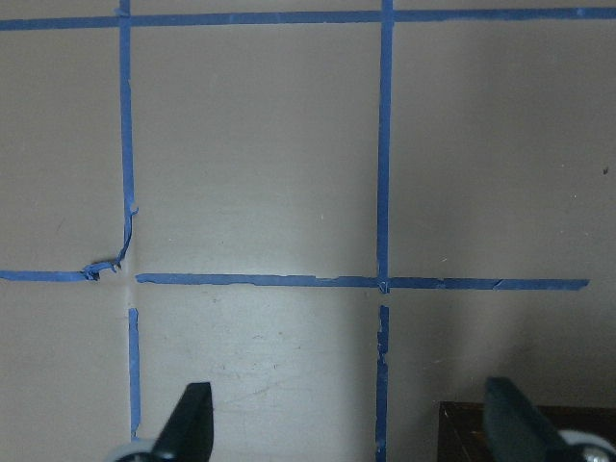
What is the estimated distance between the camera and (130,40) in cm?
41.3

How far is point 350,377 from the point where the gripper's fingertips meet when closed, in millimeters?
276

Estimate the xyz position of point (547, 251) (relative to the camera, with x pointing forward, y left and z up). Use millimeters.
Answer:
(403, -213, -17)

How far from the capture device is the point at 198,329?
1.409ft

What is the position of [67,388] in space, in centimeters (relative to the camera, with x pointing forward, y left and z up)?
(44.2, 24.1, -15.5)

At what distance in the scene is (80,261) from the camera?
43.2cm

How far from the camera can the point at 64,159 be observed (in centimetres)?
42.5

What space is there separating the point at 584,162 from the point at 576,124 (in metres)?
0.034

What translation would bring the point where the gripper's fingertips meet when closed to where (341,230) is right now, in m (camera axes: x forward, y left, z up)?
(0.253, -0.016, 0.060)

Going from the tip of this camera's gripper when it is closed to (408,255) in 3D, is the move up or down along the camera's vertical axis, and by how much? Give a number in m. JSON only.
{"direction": "up", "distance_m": 0.036}

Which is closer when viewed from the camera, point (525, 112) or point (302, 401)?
point (525, 112)

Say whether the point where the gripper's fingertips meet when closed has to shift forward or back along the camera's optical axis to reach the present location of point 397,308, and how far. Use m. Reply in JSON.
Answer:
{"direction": "forward", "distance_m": 0.255}

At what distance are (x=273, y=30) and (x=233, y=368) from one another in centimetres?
31.7

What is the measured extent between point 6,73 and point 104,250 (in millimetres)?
192

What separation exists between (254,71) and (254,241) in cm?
15.5

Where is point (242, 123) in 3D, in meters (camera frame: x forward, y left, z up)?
(0.412, 0.063, 0.101)

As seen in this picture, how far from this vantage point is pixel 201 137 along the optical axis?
415mm

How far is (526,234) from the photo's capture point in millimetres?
403

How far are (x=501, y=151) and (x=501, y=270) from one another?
0.353ft

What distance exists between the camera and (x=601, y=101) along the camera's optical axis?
39.0 centimetres

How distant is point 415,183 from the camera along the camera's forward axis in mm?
406

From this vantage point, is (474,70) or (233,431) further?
(233,431)

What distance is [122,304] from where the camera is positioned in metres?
0.432

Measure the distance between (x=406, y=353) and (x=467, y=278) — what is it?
9.0cm
